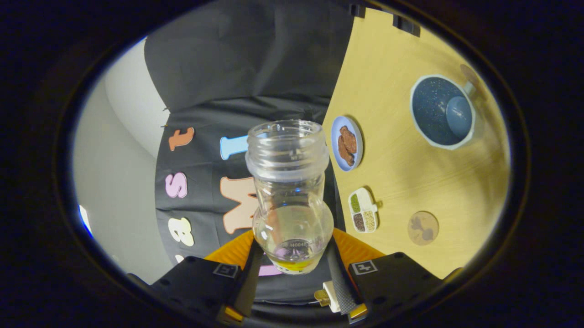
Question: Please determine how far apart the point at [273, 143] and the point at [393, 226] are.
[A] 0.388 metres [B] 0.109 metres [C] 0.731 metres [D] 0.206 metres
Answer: A

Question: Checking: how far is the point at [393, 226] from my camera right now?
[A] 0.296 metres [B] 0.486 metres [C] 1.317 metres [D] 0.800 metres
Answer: A

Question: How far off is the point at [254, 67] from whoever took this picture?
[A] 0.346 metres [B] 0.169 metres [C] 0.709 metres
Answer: C

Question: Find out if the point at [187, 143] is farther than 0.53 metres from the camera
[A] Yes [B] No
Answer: A

